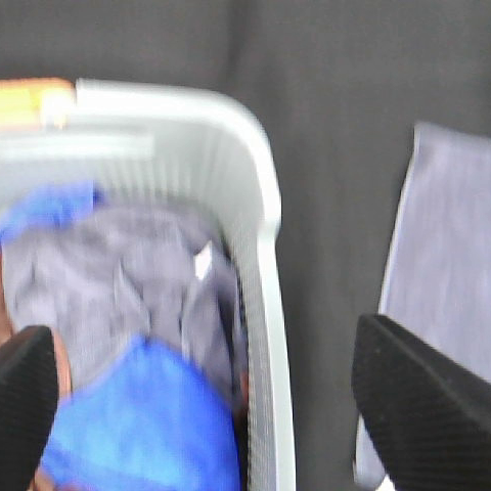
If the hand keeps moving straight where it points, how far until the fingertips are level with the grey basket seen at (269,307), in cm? 17.3 centimetres
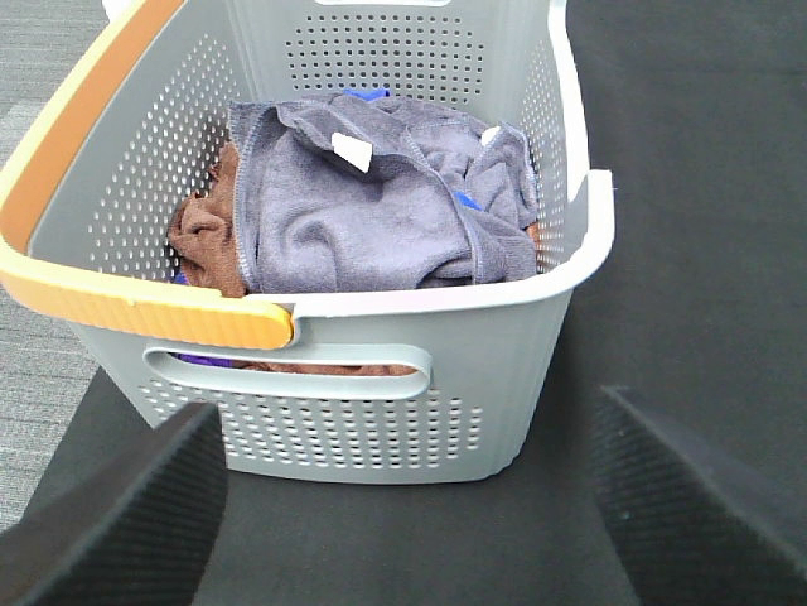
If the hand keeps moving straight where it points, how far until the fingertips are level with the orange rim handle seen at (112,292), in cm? 11.0 centimetres
